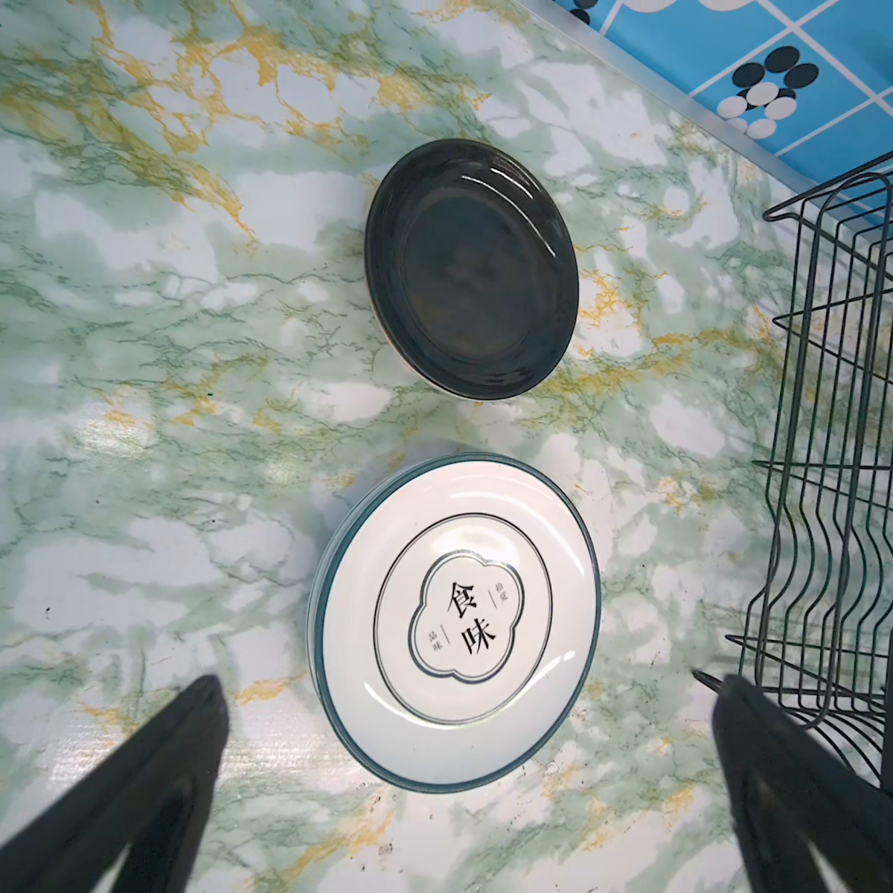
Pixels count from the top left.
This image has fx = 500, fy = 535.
Q: Is the black plate at <472, 277> less than 200mm from the gripper's fingertips? True or false?
A: false
Q: how far till the fingertips are even with the cream plate at <453, 618>
Answer in millimeters.
A: Estimated 157mm.
Q: In the left-right direction, how far is the cream plate at <453, 618> from the fingers? Answer in millimeters.
A: 3mm left to line up with the cream plate at <453, 618>.
